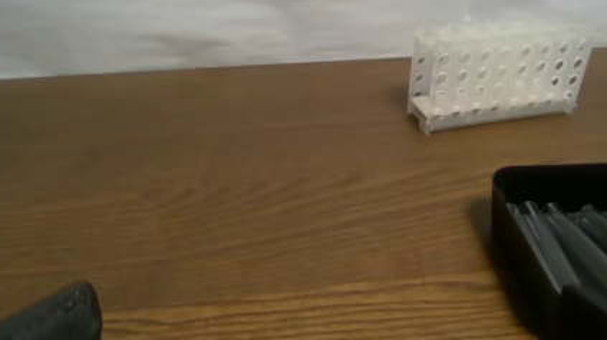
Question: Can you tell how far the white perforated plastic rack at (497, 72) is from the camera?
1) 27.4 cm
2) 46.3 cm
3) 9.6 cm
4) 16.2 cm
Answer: 2) 46.3 cm

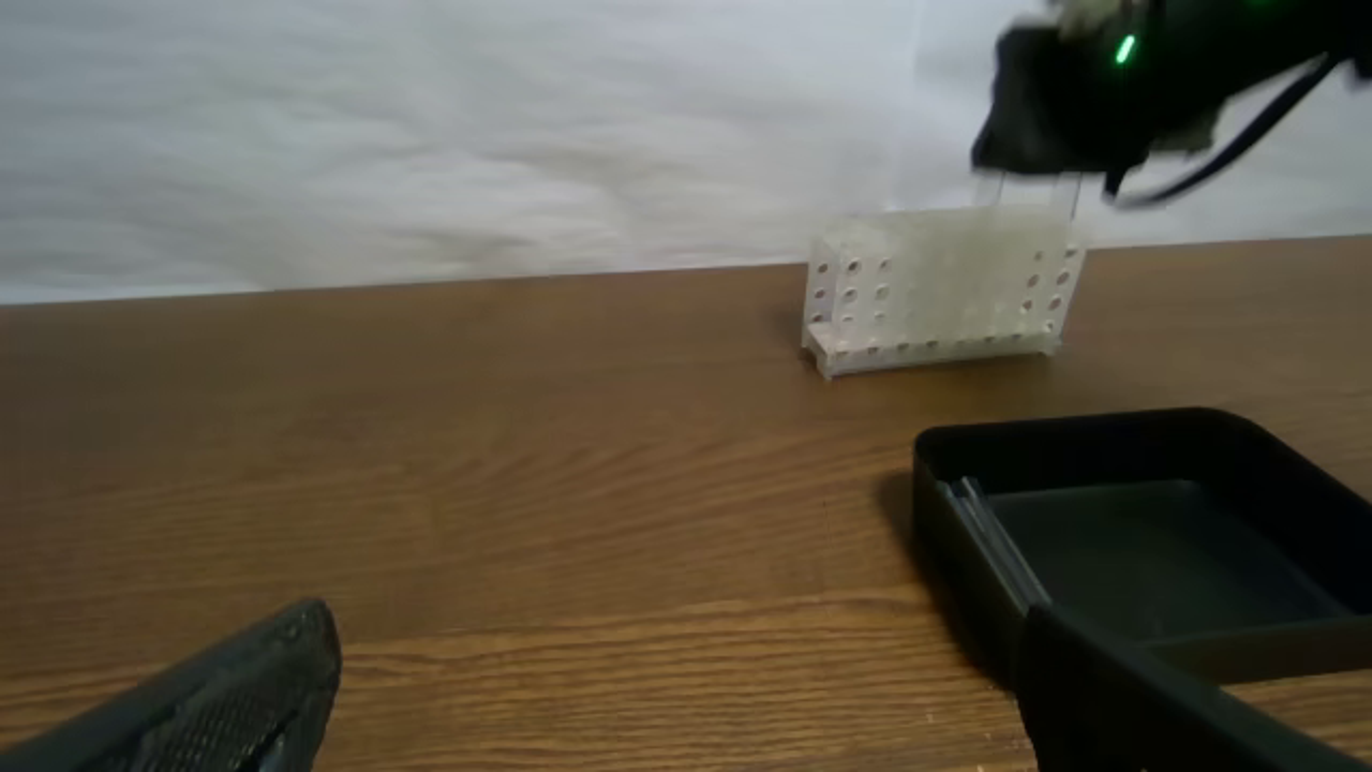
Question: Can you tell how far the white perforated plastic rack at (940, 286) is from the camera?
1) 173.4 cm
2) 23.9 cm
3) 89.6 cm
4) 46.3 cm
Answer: 4) 46.3 cm

